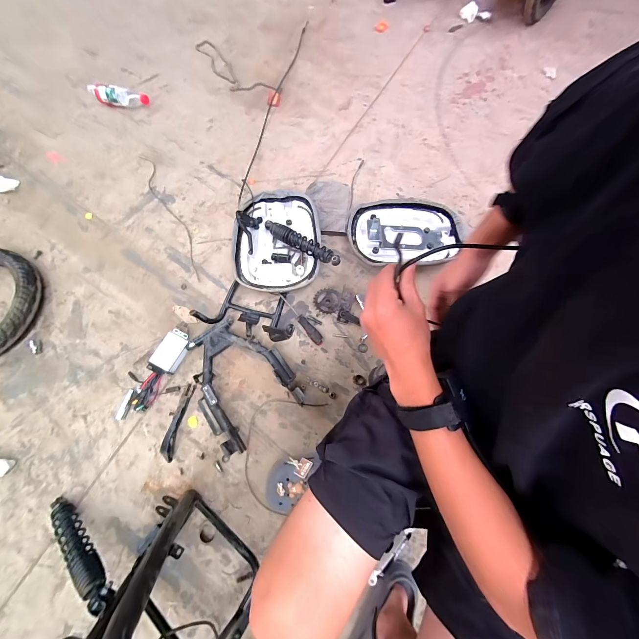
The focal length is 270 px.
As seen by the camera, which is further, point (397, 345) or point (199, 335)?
point (199, 335)

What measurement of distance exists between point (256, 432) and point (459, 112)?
56.30 inches

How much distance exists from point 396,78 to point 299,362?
4.141 feet

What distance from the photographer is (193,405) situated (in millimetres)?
764

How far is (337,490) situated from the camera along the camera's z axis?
0.33 m

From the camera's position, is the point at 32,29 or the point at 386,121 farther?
the point at 32,29

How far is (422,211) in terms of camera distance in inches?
36.23

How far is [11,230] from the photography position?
91.6 centimetres

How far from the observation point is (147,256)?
90.5cm

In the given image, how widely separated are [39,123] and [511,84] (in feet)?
6.32

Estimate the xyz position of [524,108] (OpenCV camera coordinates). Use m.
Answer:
(0.832, -0.856, 1.111)

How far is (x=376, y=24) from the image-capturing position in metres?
1.33

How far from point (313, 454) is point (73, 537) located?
1.824 ft

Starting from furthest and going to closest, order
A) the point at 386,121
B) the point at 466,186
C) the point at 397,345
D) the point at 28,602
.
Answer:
the point at 386,121, the point at 466,186, the point at 28,602, the point at 397,345

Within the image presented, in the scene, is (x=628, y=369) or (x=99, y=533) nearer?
(x=628, y=369)

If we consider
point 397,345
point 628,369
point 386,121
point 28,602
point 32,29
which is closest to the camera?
point 628,369

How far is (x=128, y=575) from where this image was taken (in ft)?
2.03

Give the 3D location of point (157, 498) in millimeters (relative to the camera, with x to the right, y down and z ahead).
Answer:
(-411, 454, 695)

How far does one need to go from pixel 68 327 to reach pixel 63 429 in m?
0.29

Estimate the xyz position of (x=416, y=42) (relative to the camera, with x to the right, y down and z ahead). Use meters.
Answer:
(0.445, -1.271, 1.256)

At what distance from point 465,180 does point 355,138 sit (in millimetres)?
435

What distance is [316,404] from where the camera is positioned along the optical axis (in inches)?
30.14

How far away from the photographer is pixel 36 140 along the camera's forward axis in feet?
3.34
